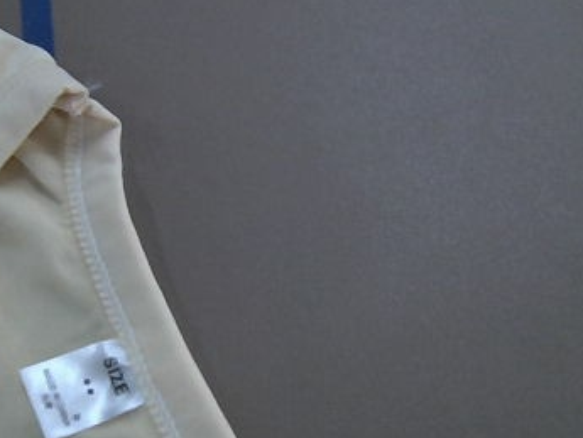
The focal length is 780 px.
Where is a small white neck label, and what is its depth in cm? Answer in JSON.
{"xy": [80, 389], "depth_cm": 19.7}
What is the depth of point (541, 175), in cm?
21.6
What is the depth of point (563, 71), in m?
0.23
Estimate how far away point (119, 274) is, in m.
0.21
